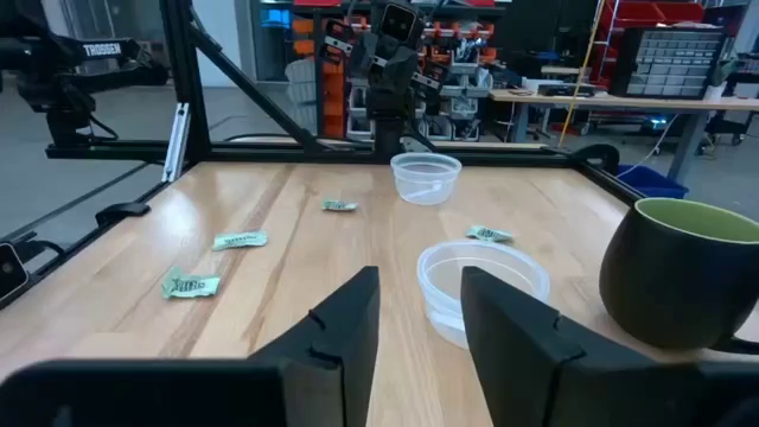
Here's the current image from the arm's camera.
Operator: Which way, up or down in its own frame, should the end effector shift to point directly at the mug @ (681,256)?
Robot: Move the gripper down.
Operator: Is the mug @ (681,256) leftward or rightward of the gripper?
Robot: Right, that's it.
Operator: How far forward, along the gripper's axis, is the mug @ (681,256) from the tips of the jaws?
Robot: I'd say 15.0 cm.
